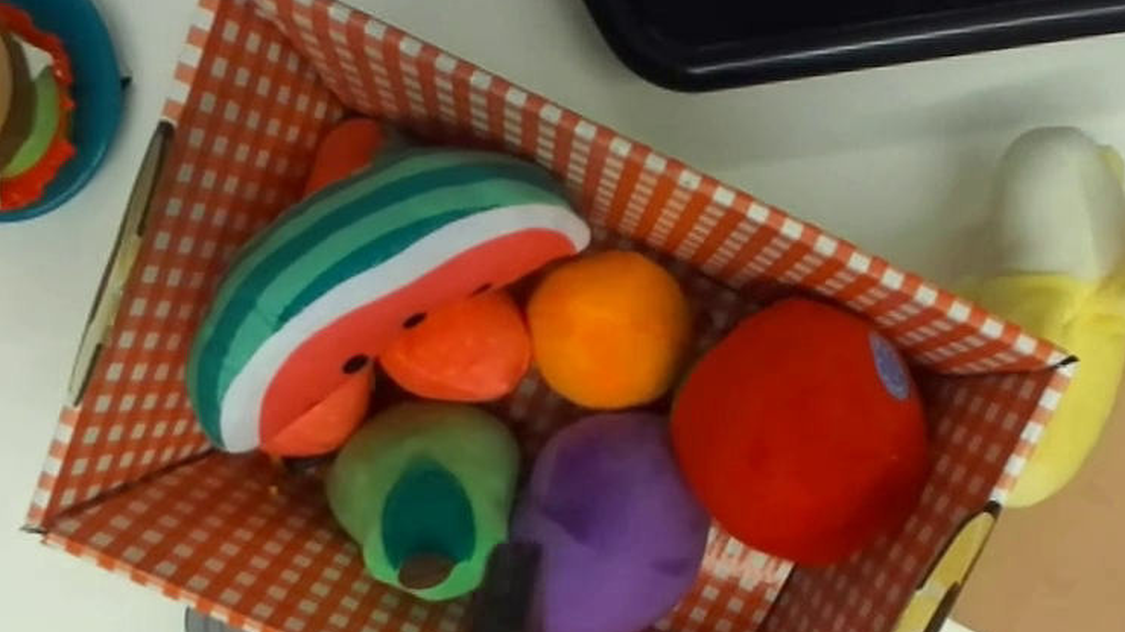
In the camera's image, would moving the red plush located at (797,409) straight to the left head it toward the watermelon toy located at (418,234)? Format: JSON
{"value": "yes"}

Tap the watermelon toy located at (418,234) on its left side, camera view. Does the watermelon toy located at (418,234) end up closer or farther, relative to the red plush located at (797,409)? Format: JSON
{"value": "closer"}

